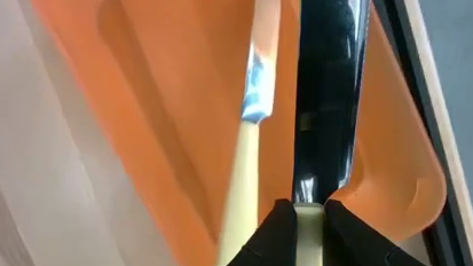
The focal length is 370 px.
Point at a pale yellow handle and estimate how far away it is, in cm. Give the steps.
Position in the image: (242, 197)
Opposite edges: (227, 196), (257, 201)
Size in the image = √((257 − 227)² + (201 − 196)²) = 30 px
Actual size ≈ 1.3 cm
Distance from the camera = focal length × actual size / size in the image = 370 × 1.3 / 30 = 16.0 cm
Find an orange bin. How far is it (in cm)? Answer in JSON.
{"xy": [146, 12], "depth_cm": 20.9}
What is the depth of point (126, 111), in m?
0.21
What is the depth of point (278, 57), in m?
0.22
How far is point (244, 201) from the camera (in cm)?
16.6
